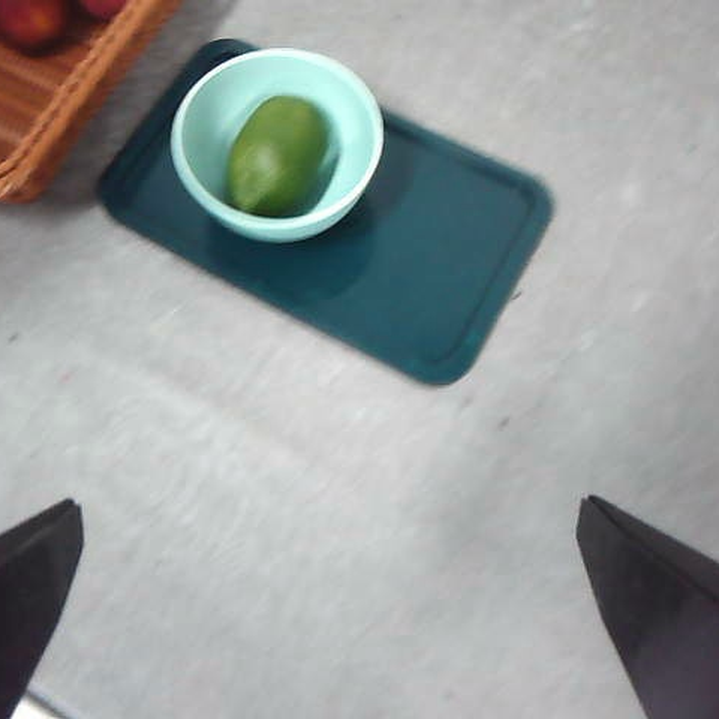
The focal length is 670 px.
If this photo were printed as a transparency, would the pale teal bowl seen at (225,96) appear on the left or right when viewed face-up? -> left
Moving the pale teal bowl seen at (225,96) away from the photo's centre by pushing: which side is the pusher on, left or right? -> right
